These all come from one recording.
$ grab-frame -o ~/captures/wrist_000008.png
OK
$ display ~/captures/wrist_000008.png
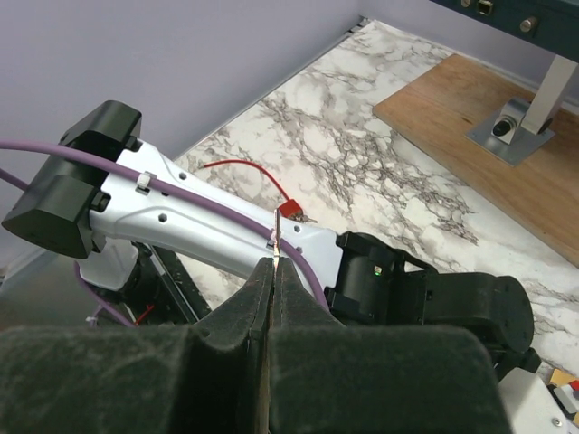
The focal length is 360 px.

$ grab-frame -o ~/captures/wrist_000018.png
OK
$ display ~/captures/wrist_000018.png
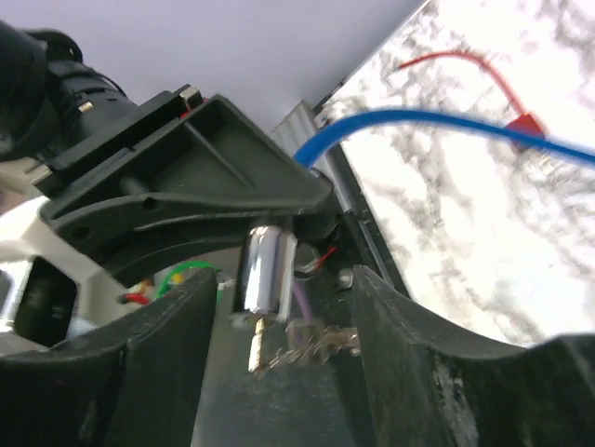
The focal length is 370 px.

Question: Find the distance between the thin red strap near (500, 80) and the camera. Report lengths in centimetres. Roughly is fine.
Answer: Around 45 centimeters

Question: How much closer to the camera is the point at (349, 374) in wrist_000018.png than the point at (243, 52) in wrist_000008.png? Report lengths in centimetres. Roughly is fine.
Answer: 29 centimeters

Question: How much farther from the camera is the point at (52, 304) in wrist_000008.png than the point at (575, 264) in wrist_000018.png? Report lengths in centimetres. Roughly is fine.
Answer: 31 centimeters

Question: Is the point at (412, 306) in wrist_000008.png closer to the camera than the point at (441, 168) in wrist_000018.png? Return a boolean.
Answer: True

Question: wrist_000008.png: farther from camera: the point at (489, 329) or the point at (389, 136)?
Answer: The point at (389, 136)

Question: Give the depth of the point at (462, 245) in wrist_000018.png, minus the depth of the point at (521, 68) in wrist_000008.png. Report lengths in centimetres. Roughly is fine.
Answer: -23 centimeters

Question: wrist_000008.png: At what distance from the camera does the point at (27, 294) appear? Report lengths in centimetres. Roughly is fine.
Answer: Around 68 centimeters

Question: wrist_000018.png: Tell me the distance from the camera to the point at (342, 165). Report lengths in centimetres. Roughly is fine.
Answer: Around 61 centimeters

